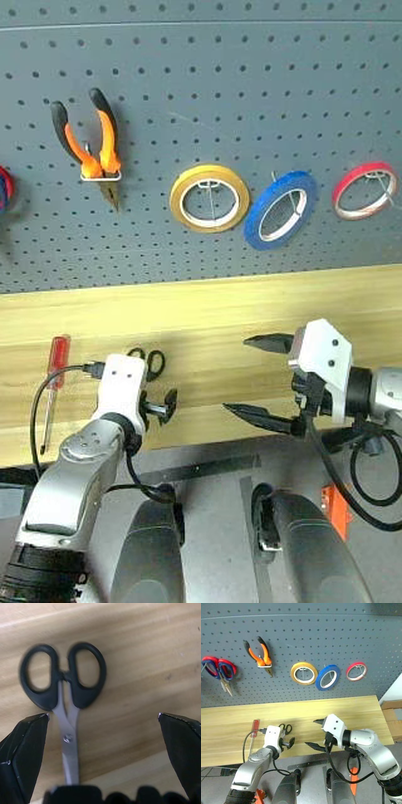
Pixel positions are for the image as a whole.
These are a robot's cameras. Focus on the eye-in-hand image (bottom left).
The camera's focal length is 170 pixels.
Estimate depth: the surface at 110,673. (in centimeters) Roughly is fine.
Around 13 cm.
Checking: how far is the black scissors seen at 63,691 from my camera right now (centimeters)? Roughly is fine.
The black scissors seen at 63,691 sits about 12 cm away.
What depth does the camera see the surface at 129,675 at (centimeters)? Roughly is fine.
Approximately 13 cm.
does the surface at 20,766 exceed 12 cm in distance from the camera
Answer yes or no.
No
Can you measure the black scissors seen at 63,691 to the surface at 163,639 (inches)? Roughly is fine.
The distance is about 4 in.
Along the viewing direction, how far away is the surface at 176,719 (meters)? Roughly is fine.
0.09 m.
